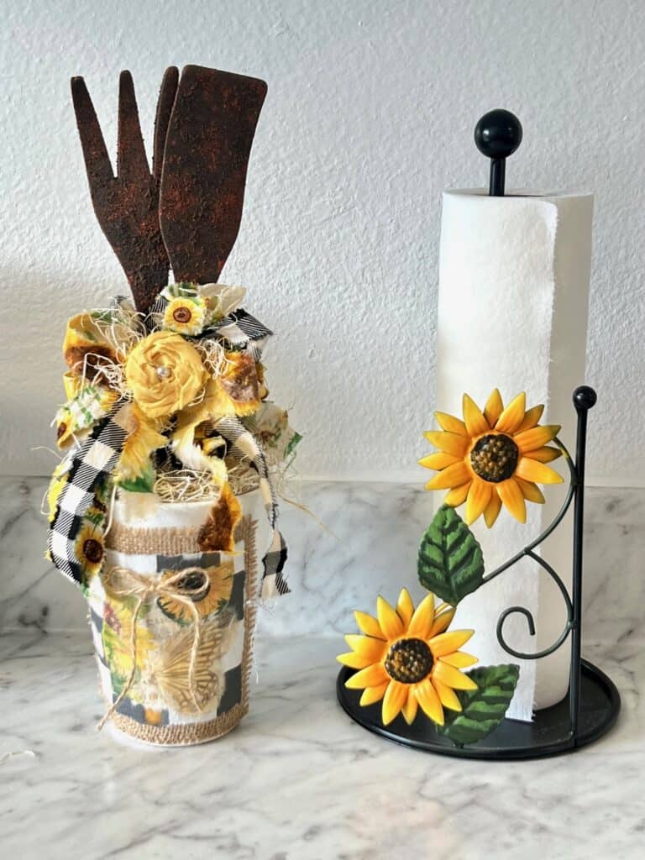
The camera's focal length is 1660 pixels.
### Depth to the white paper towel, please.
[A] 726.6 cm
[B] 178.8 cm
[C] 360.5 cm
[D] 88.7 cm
[D] 88.7 cm

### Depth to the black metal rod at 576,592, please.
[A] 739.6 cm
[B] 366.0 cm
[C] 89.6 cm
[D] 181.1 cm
[C] 89.6 cm

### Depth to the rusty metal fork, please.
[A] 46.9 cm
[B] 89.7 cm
[B] 89.7 cm

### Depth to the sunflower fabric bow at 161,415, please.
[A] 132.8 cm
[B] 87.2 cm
[B] 87.2 cm

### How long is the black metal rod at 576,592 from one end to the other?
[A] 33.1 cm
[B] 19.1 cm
[B] 19.1 cm

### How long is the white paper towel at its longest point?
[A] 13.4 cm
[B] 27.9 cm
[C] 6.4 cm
[B] 27.9 cm

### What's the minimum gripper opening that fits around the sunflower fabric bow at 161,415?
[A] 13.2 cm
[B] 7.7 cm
[A] 13.2 cm

